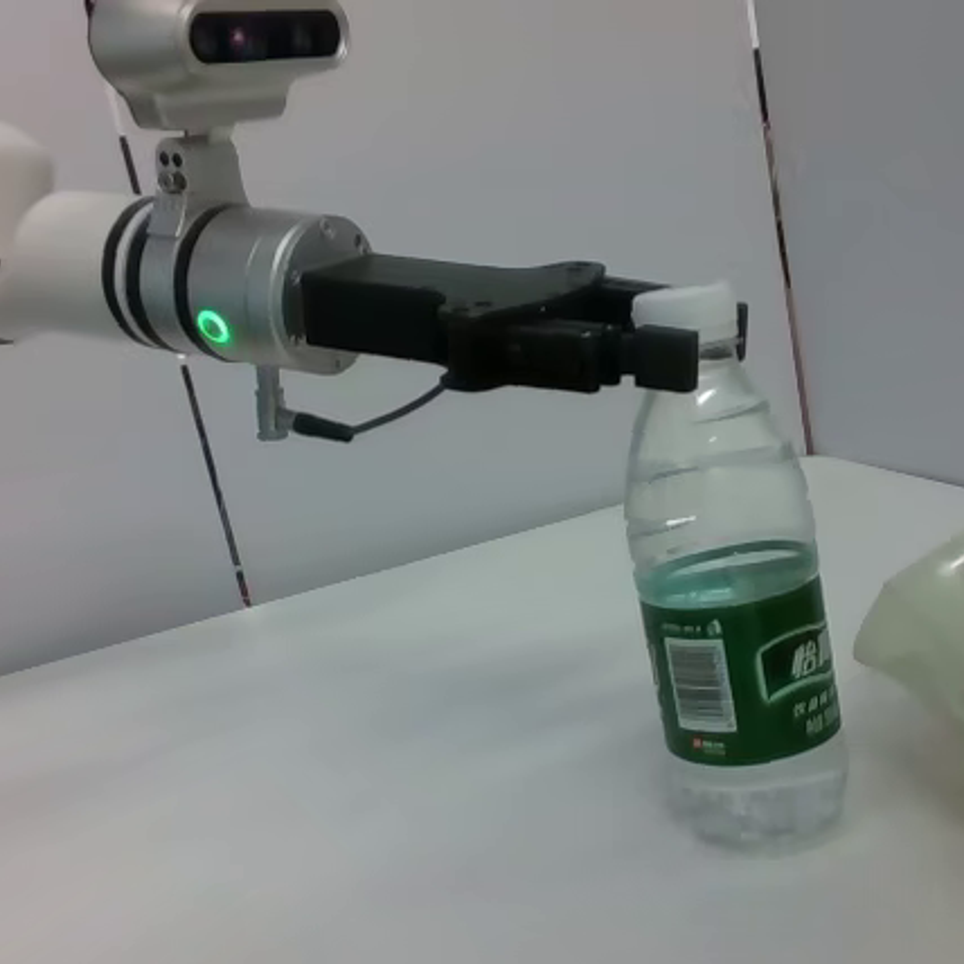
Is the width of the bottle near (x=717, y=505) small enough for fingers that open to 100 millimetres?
Yes
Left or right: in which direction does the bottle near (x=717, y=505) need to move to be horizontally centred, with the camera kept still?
left
